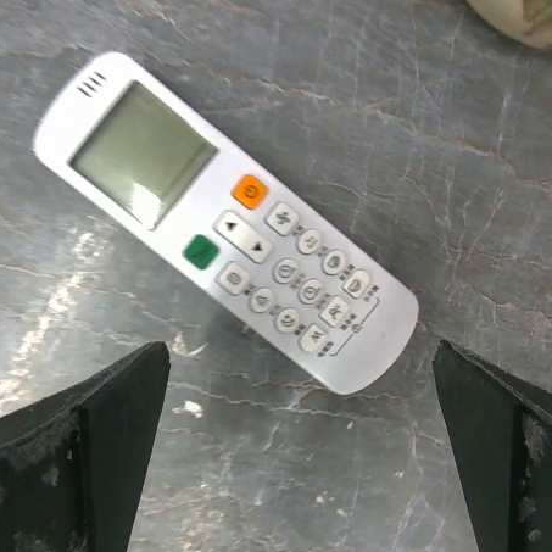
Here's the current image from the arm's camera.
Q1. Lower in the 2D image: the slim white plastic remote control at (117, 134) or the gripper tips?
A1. the gripper tips

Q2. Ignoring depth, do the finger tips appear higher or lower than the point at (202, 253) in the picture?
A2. lower

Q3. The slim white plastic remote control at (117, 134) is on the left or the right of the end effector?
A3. left

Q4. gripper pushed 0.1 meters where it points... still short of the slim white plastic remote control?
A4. no

